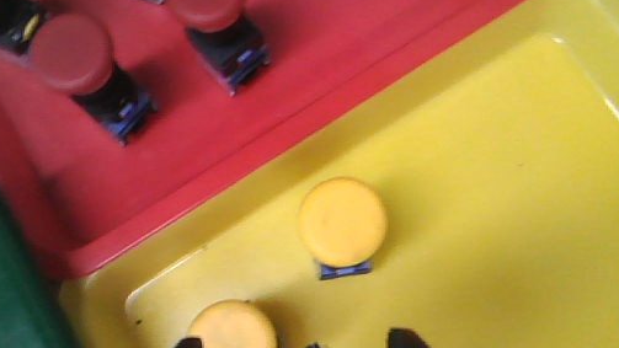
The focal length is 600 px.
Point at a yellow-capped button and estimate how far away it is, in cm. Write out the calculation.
Pixel: (342, 223)
Endpoints: (323, 182), (362, 261)
Apparent size = √((362 − 323)² + (261 − 182)²) = 88 px
Real size ≈ 3.8 cm
Distance from the camera = focal length × real size / apparent size = 600 × 3.8 / 88 = 25.9 cm
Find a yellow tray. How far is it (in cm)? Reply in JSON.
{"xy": [526, 156], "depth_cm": 32.8}
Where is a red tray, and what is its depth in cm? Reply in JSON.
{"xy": [351, 11], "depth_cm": 35.7}
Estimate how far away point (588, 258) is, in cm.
31.4
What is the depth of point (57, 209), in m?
0.335
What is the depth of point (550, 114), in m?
0.332
